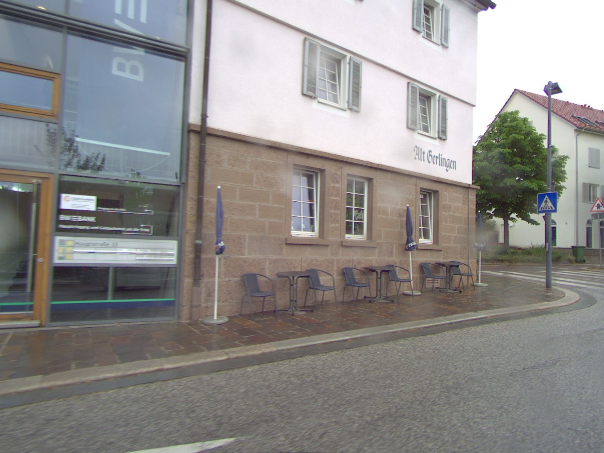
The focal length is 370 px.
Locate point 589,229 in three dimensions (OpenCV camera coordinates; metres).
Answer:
(25.22, 0.28, 32.47)

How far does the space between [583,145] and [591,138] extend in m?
1.23

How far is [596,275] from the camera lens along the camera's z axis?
1387cm

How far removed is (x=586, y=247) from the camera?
32166 millimetres

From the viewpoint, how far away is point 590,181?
108ft

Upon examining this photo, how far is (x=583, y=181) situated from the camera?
3225 cm

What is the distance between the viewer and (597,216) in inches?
1295

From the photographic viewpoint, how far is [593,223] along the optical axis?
3269 cm

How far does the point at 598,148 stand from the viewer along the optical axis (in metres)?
33.3

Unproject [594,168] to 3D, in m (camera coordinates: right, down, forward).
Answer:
(25.99, -4.89, 32.97)

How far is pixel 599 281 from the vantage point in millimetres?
12263

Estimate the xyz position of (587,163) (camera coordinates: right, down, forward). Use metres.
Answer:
(25.28, -5.36, 32.88)

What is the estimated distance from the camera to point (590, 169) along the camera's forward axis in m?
32.8
